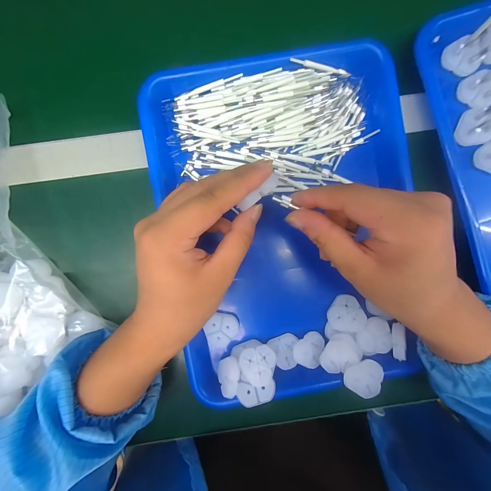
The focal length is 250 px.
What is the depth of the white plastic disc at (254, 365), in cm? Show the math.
Opposite edges: (261, 343), (261, 387)
Real size: about 4.3 cm
Apparent size = 387 - 343 = 44 px
Depth = focal length * real size / apparent size = 250 * 4.3 / 44 = 24.4 cm
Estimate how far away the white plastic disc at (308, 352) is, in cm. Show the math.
Opposite edges: (309, 331), (309, 368)
Real size: about 3.9 cm
Apparent size = 368 - 331 = 37 px
Depth = focal length * real size / apparent size = 250 * 3.9 / 37 = 26.4 cm
